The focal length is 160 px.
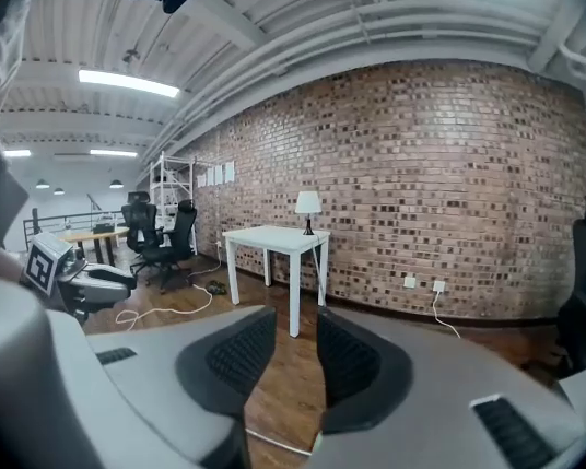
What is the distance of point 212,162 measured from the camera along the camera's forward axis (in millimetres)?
2347

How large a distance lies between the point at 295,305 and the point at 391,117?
5.410 ft

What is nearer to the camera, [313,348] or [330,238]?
[313,348]

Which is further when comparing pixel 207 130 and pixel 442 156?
pixel 207 130

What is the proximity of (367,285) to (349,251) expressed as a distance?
0.353 m

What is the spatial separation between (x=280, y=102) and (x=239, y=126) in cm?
69.4

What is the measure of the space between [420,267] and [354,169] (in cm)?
97.3

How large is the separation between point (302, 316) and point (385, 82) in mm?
2202

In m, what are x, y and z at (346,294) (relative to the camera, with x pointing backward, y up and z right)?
(-1.500, -0.585, 0.505)

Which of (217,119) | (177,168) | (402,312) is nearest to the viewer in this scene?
(402,312)

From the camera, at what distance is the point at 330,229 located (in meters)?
1.491

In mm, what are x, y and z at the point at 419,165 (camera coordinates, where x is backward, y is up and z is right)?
(-990, 513, 960)

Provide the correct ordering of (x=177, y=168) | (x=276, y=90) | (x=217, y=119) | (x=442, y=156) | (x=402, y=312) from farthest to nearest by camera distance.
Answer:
(x=177, y=168) → (x=217, y=119) → (x=276, y=90) → (x=402, y=312) → (x=442, y=156)

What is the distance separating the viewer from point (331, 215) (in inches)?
57.58

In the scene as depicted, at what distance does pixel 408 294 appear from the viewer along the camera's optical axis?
1.181 metres

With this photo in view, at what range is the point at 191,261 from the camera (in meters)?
2.642

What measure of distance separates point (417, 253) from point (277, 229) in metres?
1.292

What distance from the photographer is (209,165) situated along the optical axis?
2406 mm

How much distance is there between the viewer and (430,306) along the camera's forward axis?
1.080 meters

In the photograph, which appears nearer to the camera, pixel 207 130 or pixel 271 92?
pixel 271 92

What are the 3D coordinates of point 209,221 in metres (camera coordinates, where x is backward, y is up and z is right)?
(-2.610, 0.207, -1.411)

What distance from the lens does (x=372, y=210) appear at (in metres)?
1.260

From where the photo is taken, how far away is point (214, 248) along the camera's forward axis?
8.628ft
